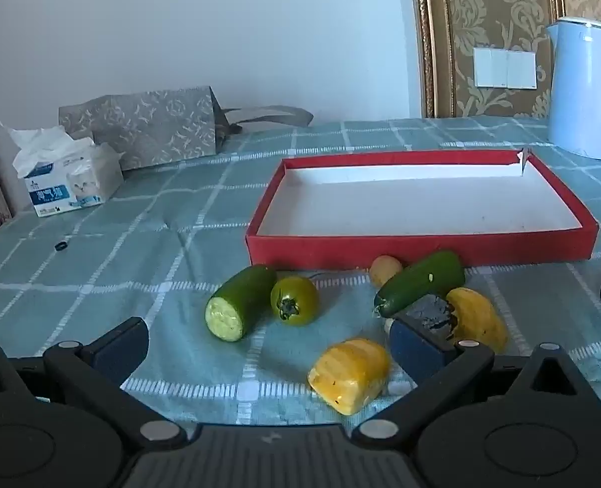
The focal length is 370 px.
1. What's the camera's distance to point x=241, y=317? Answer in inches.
9.4in
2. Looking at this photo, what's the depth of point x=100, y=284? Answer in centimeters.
32.1cm
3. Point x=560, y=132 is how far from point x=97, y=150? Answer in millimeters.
759mm
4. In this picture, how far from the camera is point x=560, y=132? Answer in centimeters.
51.4cm
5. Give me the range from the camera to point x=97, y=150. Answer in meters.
0.479m
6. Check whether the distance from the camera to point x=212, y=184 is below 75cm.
Yes
